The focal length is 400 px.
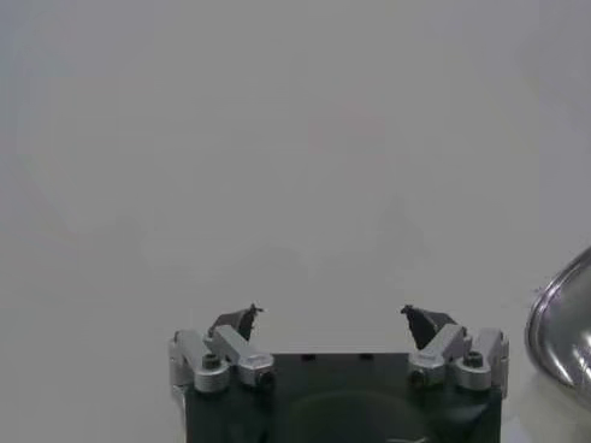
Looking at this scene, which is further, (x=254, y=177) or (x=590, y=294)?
(x=254, y=177)

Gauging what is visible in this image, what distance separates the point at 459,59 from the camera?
52.2 cm

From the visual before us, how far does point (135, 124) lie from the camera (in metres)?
0.49

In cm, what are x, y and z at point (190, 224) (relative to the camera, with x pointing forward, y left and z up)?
(51.0, 13.3, -0.4)

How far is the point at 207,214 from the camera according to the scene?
512 mm

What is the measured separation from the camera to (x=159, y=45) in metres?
0.49

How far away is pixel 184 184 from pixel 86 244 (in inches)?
5.52

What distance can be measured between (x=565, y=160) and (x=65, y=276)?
0.68 m

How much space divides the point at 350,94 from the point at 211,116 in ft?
0.59

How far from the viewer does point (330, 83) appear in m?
0.51

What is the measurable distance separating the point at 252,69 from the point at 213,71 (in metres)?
0.05

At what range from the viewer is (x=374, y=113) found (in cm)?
51.1

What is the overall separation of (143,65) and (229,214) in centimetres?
21.0

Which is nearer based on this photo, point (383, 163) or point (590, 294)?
point (590, 294)

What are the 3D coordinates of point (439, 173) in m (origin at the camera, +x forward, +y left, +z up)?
(0.517, -0.191, 0.063)

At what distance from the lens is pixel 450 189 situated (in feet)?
1.70

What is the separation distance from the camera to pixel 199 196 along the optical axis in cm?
51.1

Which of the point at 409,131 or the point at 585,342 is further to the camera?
the point at 409,131

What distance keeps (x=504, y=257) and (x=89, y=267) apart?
53.7cm

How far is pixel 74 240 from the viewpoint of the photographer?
494 millimetres

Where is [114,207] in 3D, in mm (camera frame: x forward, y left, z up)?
(496, 223, 17)
